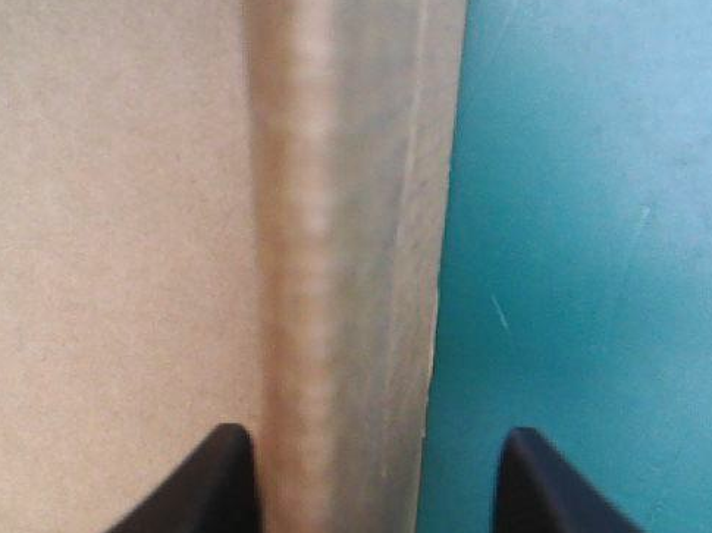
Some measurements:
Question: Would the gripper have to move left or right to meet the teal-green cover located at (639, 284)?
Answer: Right

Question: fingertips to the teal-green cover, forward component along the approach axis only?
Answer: 3 cm

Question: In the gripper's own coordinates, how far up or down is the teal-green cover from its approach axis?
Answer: Up: 2 cm

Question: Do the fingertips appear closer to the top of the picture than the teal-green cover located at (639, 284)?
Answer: No

